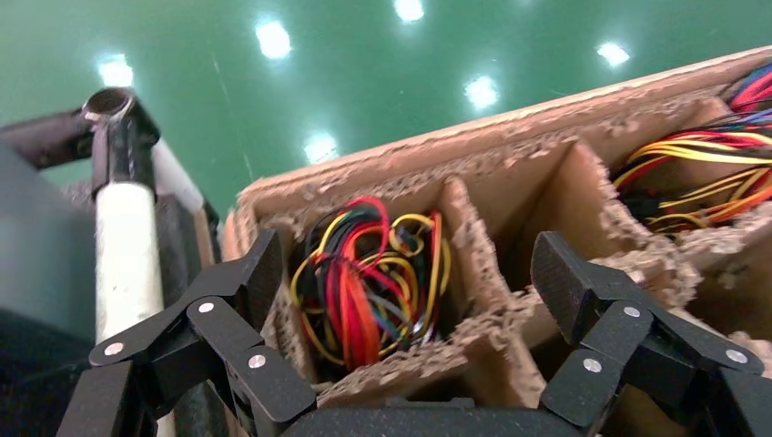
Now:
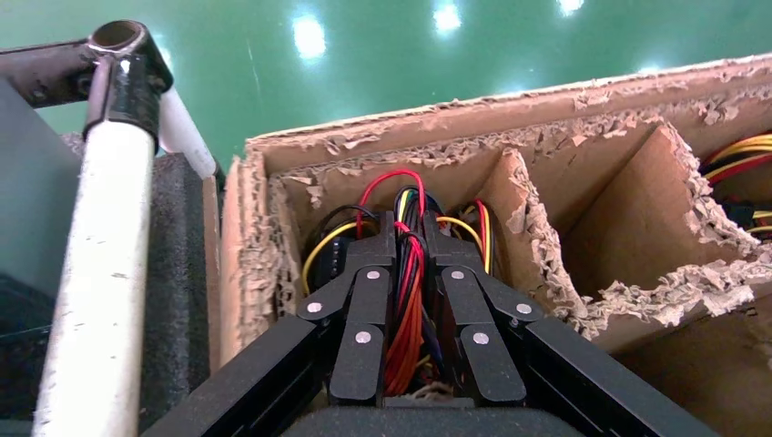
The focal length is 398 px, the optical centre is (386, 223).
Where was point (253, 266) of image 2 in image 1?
hidden
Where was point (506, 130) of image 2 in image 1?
[450, 161]
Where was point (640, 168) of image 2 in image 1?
[566, 177]
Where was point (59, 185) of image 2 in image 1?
[71, 237]
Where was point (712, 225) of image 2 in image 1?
[617, 223]
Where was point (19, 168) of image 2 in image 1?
[40, 230]
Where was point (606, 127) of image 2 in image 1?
[532, 149]
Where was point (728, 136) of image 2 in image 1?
[636, 141]
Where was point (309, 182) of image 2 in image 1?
[292, 221]
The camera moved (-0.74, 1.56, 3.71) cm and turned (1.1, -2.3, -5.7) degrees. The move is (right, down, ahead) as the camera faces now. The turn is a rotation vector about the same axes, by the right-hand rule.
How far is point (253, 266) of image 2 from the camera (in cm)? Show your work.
Match in image 1: hidden, so can't triangulate
Estimated depth ≈ 12.5 cm
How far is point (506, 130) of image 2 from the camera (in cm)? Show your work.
Match in image 1: (450, 161)
Lens distortion: small
With the camera's turn undone = (450, 161) rotated by (-1.1, 2.3, 5.7) degrees = (472, 176)
Shift in y = 176 - 130 = 46 px
Pixels from centre = 176 - 223 = -47 px
Depth = (focal length × move down - pixels from centre × move ahead) / shift = (398 × 1.56 - (-47) × 3.71) / 46 = (620.88 - (-174.37)) / 46 = 795.25 / 46 = 17.3 cm
